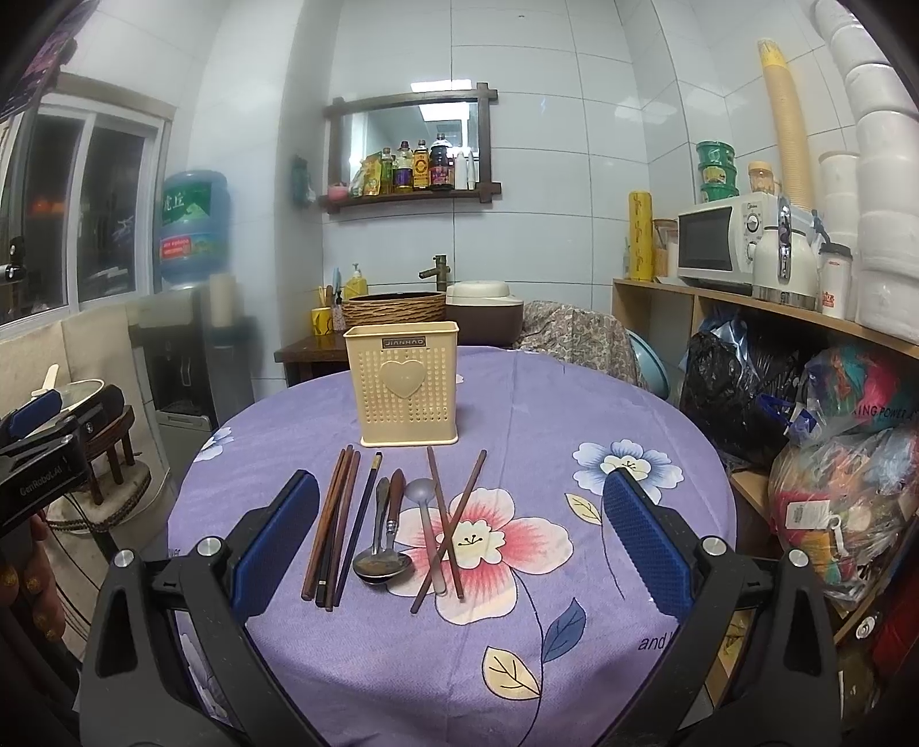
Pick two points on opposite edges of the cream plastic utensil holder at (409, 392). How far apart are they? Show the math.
Physical span ≈ 13.0 cm
Edges: (354, 387), (455, 382)
Apparent span = √((455 − 354)² + (387 − 382)²) = 101 px
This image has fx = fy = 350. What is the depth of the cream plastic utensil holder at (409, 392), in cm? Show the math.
Depth = focal length × physical span / apparent span = 350 × 13.0 / 101 = 45.0 cm
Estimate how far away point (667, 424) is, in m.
0.48
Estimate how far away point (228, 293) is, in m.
0.90
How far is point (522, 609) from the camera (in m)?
0.21
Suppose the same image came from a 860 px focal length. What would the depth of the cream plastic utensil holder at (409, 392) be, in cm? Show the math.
Depth = focal length × physical span / apparent span = 860 × 13.0 / 101 = 110.7 cm
